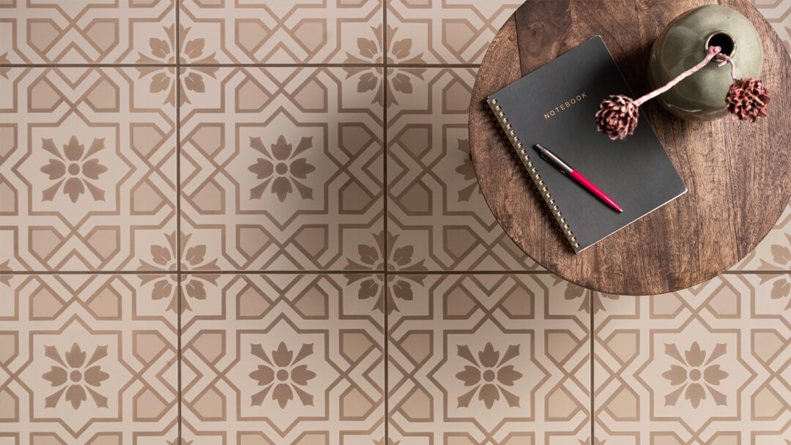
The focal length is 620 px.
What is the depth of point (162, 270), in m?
0.993
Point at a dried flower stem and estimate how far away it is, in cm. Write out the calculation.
Position in the image: (680, 77)
Endpoints: (635, 105), (721, 48)
Size in the image = √((721 - 635)² + (105 - 48)²) = 103 px
Actual size ≈ 11.0 cm
Distance from the camera = focal length · actual size / size in the image = 620 · 11.0 / 103 = 66.2 cm
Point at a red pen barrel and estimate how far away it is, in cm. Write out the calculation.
Position in the image: (594, 189)
Endpoints: (571, 171), (622, 211)
Size in the image = √((622 - 571)² + (211 - 171)²) = 65 px
Actual size ≈ 7.5 cm
Distance from the camera = focal length · actual size / size in the image = 620 · 7.5 / 65 = 71.5 cm
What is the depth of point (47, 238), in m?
0.994
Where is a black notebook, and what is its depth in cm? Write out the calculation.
Position in the image: (582, 146)
Endpoints: (537, 69), (631, 222)
Size in the image = √((631 - 537)² + (222 - 69)²) = 180 px
Actual size ≈ 21.1 cm
Distance from the camera = focal length · actual size / size in the image = 620 · 21.1 / 180 = 72.7 cm
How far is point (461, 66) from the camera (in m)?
0.989
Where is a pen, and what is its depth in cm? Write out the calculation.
Position in the image: (575, 176)
Endpoints: (533, 146), (622, 211)
Size in the image = √((622 - 533)² + (211 - 146)²) = 110 px
Actual size ≈ 12.8 cm
Distance from the camera = focal length · actual size / size in the image = 620 · 12.8 / 110 = 72.1 cm
